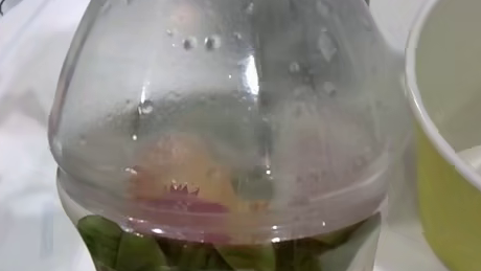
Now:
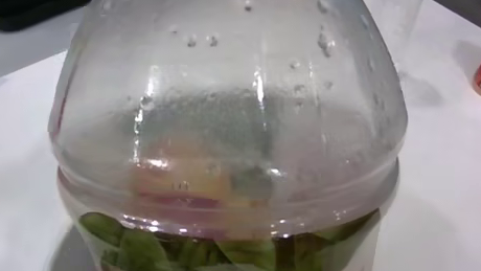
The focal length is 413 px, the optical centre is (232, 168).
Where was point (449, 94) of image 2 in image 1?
out of view
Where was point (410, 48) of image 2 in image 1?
out of view
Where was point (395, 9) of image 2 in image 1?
out of view
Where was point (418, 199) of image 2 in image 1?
out of view
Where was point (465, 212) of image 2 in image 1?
out of view
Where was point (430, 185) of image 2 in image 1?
out of view
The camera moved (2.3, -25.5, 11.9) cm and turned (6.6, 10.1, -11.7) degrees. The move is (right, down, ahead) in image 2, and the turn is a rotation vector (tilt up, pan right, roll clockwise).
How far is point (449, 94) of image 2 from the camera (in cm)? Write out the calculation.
In image 1: out of view, so can't triangulate
Depth by eye: about 65.6 cm
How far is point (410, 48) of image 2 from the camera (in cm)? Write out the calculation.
In image 1: out of view, so can't triangulate
Depth by eye: about 72.3 cm
